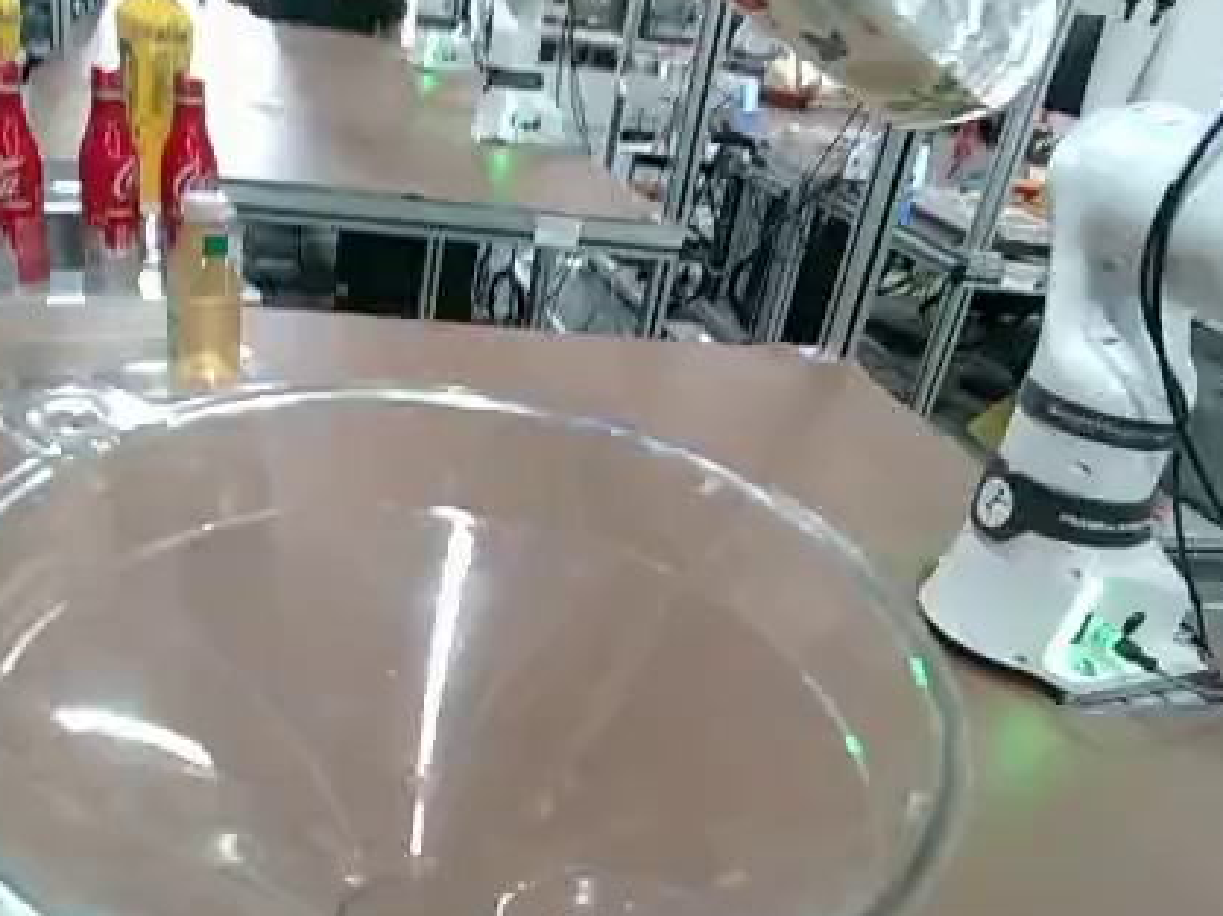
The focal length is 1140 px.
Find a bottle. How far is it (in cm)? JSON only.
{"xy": [150, 19], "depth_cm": 98.9}
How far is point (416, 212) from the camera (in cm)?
184.0
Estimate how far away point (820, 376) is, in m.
1.412
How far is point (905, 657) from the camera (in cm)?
14.5
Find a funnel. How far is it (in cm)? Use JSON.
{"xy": [443, 779], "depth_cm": 18.1}
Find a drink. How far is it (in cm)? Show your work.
Position in the image: (103, 165)
Endpoints: (104, 68), (115, 290)
Apparent size = sqrt((115 - 104)^2 + (290 - 68)^2) = 222 px
Real size: about 19.0 cm
Distance = focal length * real size / apparent size = 1140 * 19.0 / 222 = 97.6 cm
